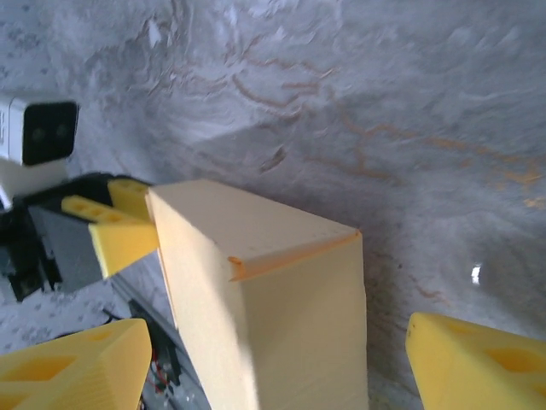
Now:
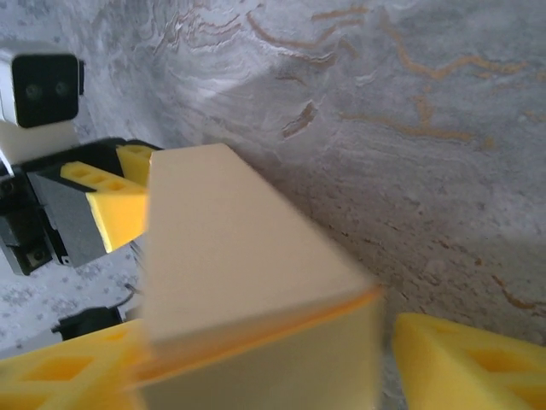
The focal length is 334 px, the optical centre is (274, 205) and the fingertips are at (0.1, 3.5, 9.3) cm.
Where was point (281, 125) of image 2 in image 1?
[259, 163]
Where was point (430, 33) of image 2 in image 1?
[360, 107]
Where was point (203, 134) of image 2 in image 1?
[191, 166]
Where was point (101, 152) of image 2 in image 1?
[93, 187]
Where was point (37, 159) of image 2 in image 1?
[34, 193]
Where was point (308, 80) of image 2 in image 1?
[279, 130]
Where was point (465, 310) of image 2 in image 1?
[394, 303]
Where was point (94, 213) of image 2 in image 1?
[94, 243]
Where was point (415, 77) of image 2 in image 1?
[352, 135]
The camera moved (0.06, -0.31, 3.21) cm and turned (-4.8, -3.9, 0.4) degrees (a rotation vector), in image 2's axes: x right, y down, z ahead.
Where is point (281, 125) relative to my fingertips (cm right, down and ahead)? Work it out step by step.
Match in image 1: (259, 163)
Lens distortion: small
Corrected for the turn = (259, 163) rotated by (4.8, 3.9, -0.4) degrees = (281, 134)
Parallax in y = 134 - 125 = 9 px, too small to triangulate
Estimated depth: about 13.9 cm
Right of the camera = (x - centre x) * depth / focal length = (281 - 274) * 13.9 / 334 = 0.3 cm
Down from the camera = (y - centre y) * depth / focal length = (125 - 205) * 13.9 / 334 = -3.3 cm
Offset = (right, down, depth) - fingertips = (0.3, -3.3, 13.9) - (0.1, 3.5, 9.3) = (0.2, -6.8, 4.6) cm
Would the fingertips close on that exact spot? no
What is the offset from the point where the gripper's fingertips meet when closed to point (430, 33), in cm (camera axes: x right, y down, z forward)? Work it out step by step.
Match in image 1: (360, 107)
Lens distortion: small
Corrected for the turn = (360, 107) rotated by (4.8, 3.9, -0.4) degrees = (387, 73)
Parallax in x = 387 - 430 = -43 px
Pixels from centre = 387 - 274 = 113 px
Depth = (focal length * move right - pixels from centre * move ahead) / parallax = (334 * 0.06 - 113 * 3.21) / (-43) = (20.04 - 362.73) / (-43) = -342.69 / (-43) = 8.0 cm
Right of the camera = (x - centre x) * depth / focal length = (430 - 274) * 8.0 / 334 = 3.7 cm
Down from the camera = (y - centre y) * depth / focal length = (33 - 205) * 8.0 / 334 = -4.1 cm
Offset = (right, down, depth) - fingertips = (3.7, -4.1, 8.0) - (0.1, 3.5, 9.3) = (3.6, -7.6, -1.3) cm
Would the fingertips close on that exact spot? no
